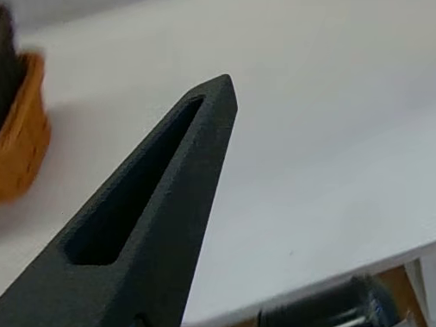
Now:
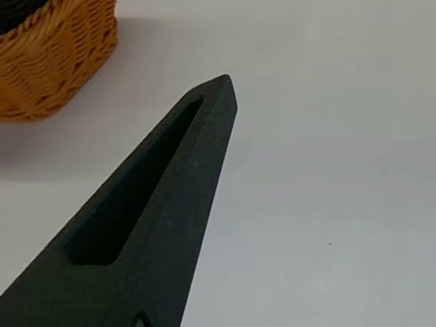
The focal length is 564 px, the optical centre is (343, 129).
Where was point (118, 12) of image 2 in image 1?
[46, 107]
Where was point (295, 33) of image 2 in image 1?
[178, 88]
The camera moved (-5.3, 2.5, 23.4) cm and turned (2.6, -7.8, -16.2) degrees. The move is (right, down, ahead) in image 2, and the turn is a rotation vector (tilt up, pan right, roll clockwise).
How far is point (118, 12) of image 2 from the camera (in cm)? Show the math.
Match in image 1: (46, 107)
Lens distortion: too large to triangulate
Estimated depth ≈ 57.2 cm
